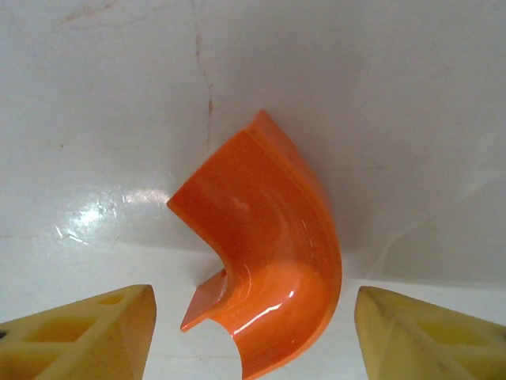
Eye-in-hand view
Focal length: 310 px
The gripper tips — how far from the red-orange curved arch lego at pixel 269,252? Answer in a sentence.
Answer: The fingertips are 1.7 cm from the red-orange curved arch lego at pixel 269,252.
